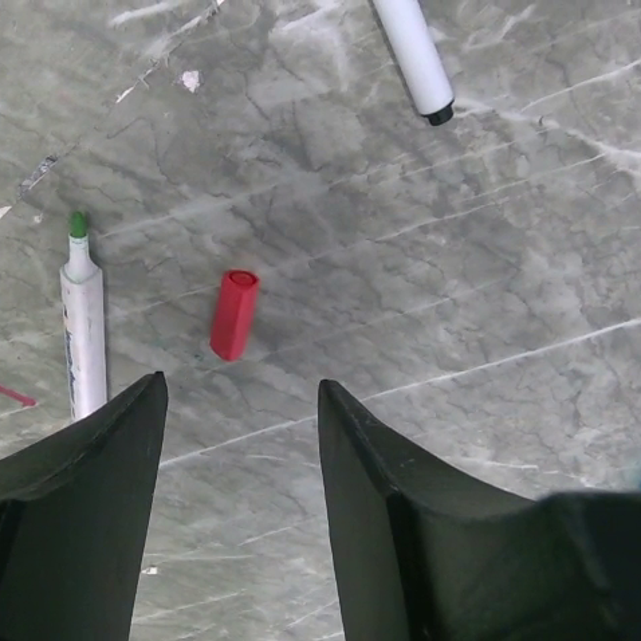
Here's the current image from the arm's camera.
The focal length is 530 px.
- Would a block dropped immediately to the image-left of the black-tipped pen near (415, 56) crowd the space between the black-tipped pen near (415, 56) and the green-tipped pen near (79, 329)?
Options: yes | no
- yes
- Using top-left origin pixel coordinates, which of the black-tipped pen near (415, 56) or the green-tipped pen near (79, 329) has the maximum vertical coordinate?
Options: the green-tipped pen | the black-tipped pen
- the green-tipped pen
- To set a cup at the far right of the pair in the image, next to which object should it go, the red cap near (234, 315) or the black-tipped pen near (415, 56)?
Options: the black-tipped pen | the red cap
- the black-tipped pen
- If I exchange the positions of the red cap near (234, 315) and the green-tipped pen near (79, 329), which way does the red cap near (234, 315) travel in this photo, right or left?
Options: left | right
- left
